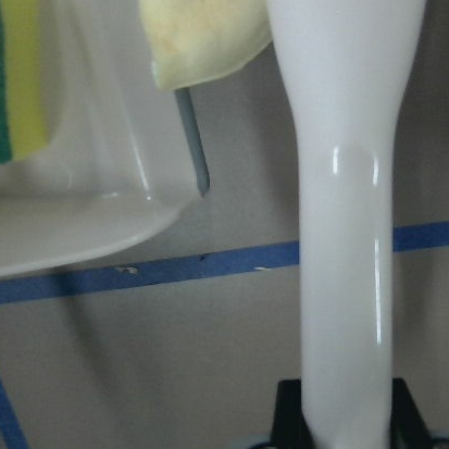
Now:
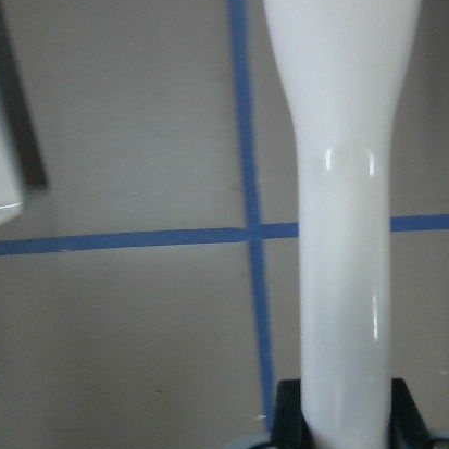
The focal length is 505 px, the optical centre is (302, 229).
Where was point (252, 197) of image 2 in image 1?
out of view
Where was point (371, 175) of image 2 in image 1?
moved
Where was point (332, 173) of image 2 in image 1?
moved
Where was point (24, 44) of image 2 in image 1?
out of view
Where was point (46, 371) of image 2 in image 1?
out of view
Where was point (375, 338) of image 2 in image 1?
moved
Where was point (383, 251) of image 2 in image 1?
moved
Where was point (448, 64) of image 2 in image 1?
out of view
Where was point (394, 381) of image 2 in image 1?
on the gripper
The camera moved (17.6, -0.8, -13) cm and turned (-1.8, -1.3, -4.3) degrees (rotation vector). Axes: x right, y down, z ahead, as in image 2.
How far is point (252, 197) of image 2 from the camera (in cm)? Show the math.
In image 1: out of view, so can't triangulate
Depth ~ 30.6 cm
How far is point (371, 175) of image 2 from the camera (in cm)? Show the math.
In image 1: it moved, so can't triangulate
Depth ~ 12.2 cm
